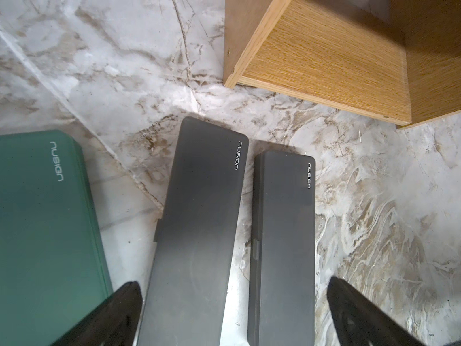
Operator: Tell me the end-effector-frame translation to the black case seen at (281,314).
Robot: Right by 5 cm, down by 11 cm, forward by 5 cm.
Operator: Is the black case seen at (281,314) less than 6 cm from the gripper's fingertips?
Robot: No.
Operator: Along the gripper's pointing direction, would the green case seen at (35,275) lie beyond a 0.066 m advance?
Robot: No.
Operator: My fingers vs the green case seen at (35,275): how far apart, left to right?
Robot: Left by 13 cm.
